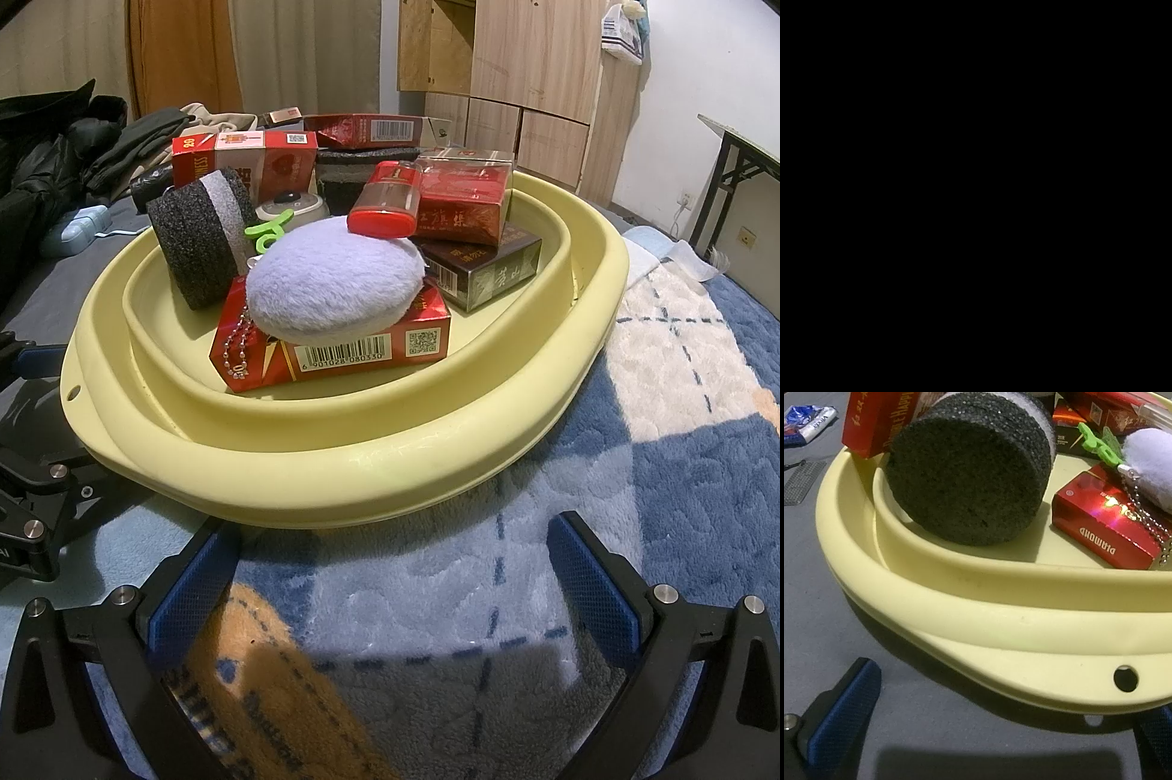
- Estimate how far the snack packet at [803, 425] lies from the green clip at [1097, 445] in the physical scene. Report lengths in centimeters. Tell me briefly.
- 26.4 centimetres
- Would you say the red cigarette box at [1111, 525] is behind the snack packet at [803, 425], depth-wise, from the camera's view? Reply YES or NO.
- NO
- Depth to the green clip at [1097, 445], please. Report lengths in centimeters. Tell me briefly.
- 10.9 centimetres or so.
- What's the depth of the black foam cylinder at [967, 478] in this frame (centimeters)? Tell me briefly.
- Maybe 10.0 centimetres.
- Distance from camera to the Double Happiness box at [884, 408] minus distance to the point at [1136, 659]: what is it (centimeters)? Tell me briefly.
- Looks like 3.8 centimetres.
